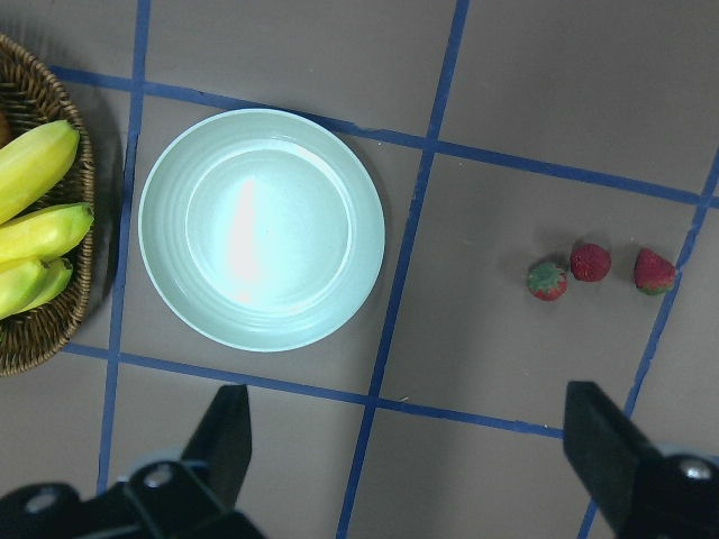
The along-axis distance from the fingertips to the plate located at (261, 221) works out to 0.284 m.
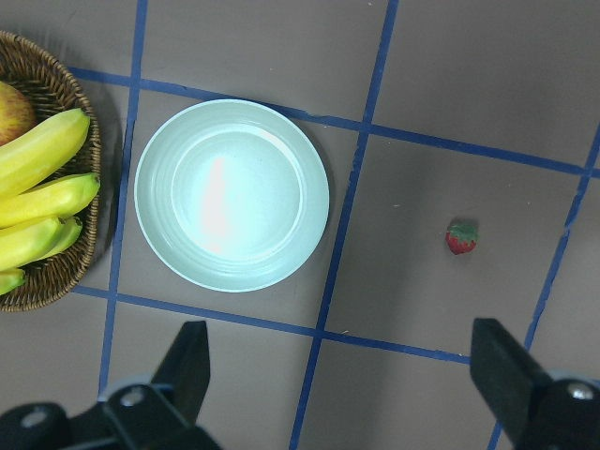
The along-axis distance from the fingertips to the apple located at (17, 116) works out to 0.253 m.
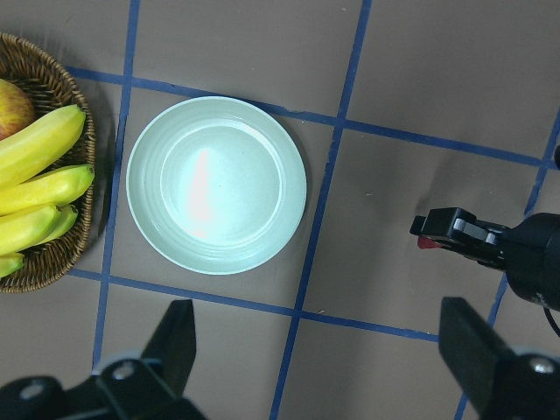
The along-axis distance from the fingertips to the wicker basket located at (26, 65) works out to 0.295 m.
